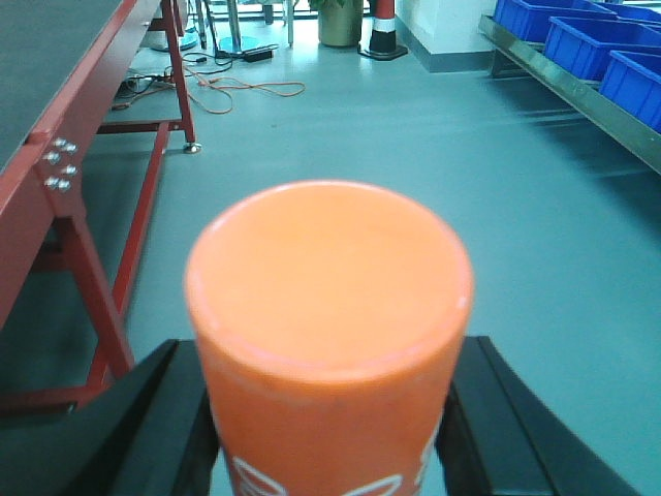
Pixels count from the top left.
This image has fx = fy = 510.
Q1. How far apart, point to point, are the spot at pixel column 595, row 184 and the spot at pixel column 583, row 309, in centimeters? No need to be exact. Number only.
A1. 73

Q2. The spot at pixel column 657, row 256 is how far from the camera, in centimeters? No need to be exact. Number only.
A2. 172

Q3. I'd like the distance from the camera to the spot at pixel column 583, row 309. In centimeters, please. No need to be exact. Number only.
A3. 154

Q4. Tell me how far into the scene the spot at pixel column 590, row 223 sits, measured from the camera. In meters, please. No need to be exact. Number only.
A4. 1.86

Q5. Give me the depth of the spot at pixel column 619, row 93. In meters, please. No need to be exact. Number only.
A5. 1.87

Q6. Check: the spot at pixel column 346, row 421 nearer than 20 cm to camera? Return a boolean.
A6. True

